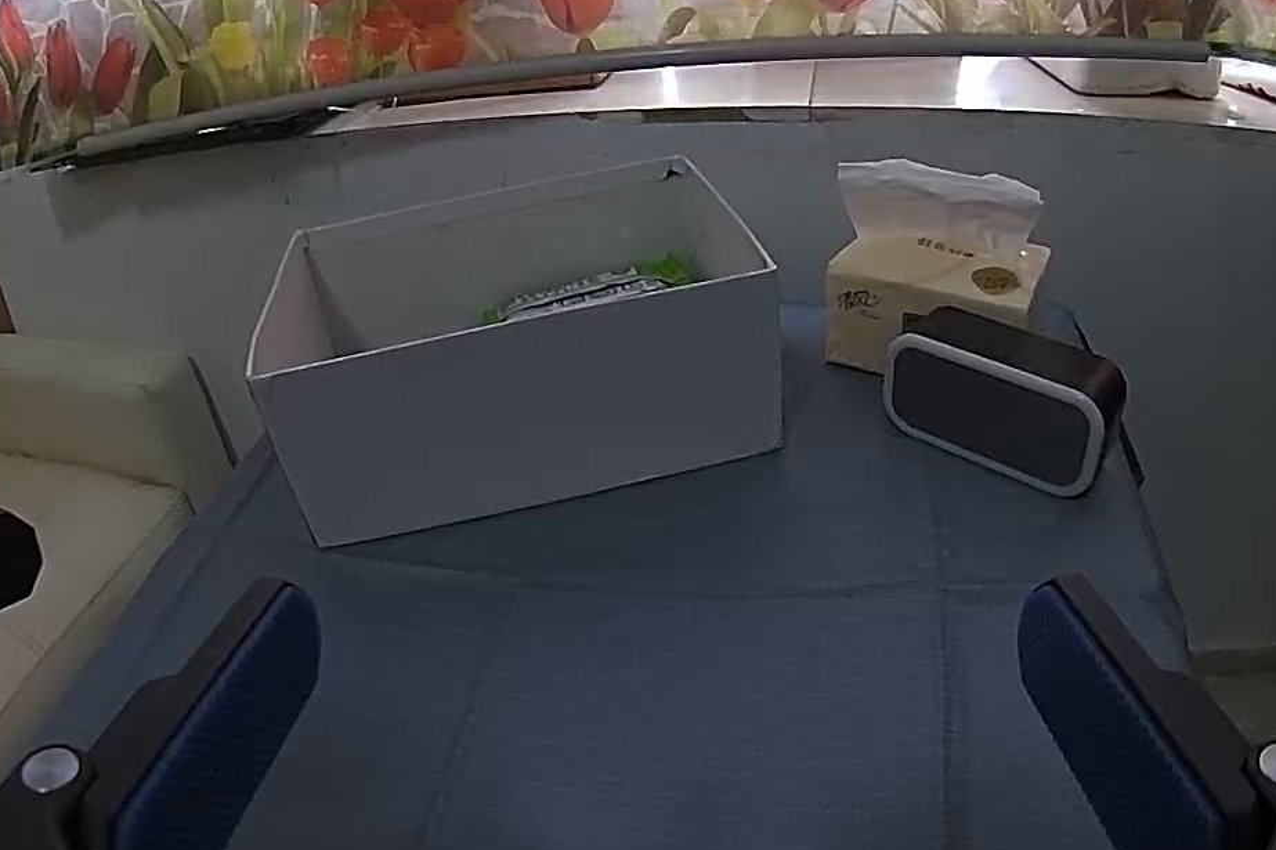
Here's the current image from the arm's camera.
50 cm: is the box located at (x=409, y=412) wider than that?
[1] No
[2] Yes
Answer: 1
In this picture, how far from the camera is the tissue pack located at (x=939, y=238)?
[1] 26.4 cm
[2] 13.4 cm
[3] 52.0 cm
Answer: 3
Can you tell how far the small dark speaker located at (x=1023, y=407) is from the camera?
[1] 42.8 cm
[2] 76.3 cm
[3] 136.1 cm
[4] 24.0 cm
Answer: 1
